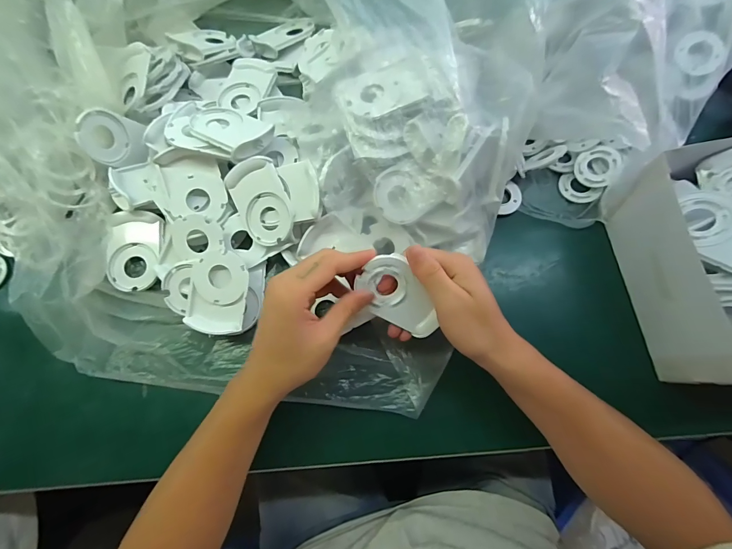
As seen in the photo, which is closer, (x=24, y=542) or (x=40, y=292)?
(x=40, y=292)

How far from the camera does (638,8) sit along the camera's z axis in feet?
1.026

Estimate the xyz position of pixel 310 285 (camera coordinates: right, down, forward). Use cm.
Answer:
(-4.1, 0.8, 26.0)

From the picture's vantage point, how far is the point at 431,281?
26.8cm

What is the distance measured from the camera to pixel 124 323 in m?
0.357

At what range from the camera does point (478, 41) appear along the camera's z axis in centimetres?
38.9

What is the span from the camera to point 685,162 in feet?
1.132

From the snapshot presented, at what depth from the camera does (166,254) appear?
0.359 meters

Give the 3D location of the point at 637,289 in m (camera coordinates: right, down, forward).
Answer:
(0.271, 0.015, 0.349)

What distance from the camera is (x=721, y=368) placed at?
0.908ft

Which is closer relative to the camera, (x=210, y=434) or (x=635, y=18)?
(x=210, y=434)

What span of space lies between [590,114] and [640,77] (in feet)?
0.187

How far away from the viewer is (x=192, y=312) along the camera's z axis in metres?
0.345

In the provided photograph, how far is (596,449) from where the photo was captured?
270 mm

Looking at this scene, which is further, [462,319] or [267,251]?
[267,251]

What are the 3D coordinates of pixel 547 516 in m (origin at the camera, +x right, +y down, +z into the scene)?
(0.228, 0.303, 0.438)

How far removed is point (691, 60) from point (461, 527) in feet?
1.818

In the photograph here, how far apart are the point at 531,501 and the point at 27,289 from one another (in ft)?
1.958

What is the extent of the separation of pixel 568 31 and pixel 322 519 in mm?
627

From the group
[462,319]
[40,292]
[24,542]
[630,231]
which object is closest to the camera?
[462,319]

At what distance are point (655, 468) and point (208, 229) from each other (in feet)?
1.404

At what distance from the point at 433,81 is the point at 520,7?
13.2 centimetres

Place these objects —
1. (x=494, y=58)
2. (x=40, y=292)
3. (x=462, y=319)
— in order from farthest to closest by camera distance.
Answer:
(x=494, y=58) > (x=40, y=292) > (x=462, y=319)
